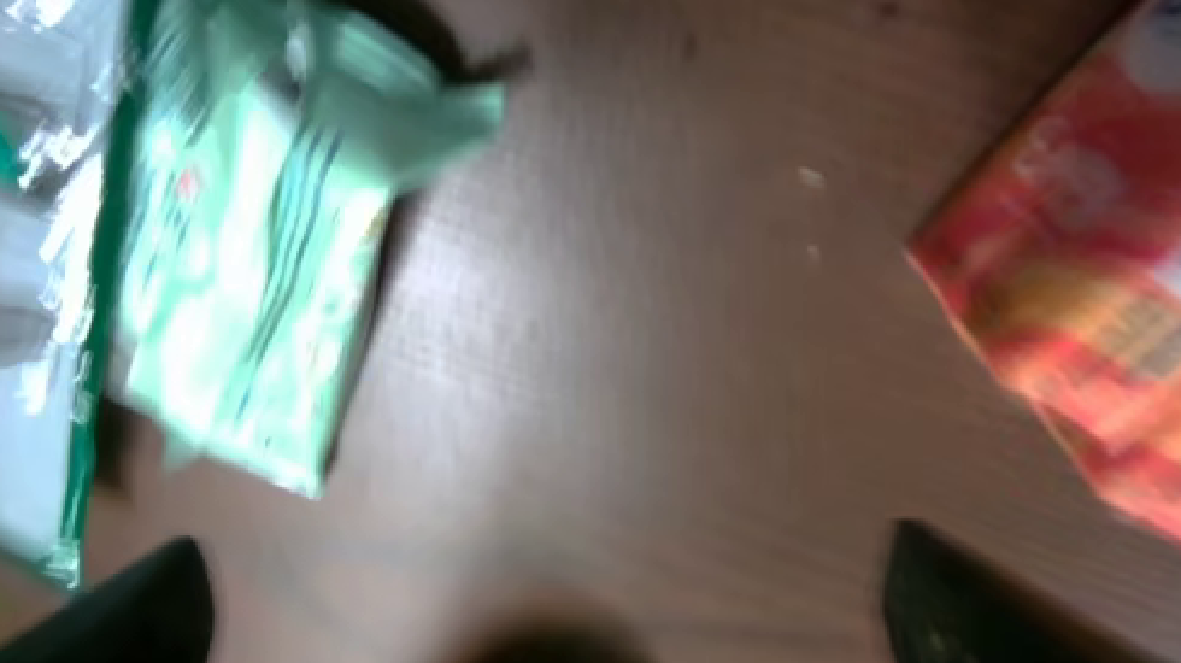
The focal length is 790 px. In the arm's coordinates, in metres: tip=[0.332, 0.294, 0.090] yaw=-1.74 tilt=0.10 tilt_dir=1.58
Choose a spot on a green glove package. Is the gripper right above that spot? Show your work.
Green glove package: pixel (309, 121)
Where the gripper would land: (575, 275)
Error right in the image ≈ -0.048 m
Error up in the image ≈ 0.042 m
Image right, in the arm's axes = (cos(yaw), sin(yaw)) = (cos(-1.74), sin(-1.74)) = (-0.168, -0.986)
Image up, in the arm's axes = (-sin(yaw), cos(yaw)) = (0.986, -0.168)
Move = error right × image right + error up × image up = -0.048 × (-0.168, -0.986) + 0.042 × (0.986, -0.168) = (0.049, 0.040) m
Target = tip + move = (0.332, 0.294) + (0.049, 0.040) = (0.381, 0.334) m
Distance to move = √(0.049² + 0.040²) = 0.063 m
Lined up (within 0.02 m)? 0.063 ≥ 0.02, so no
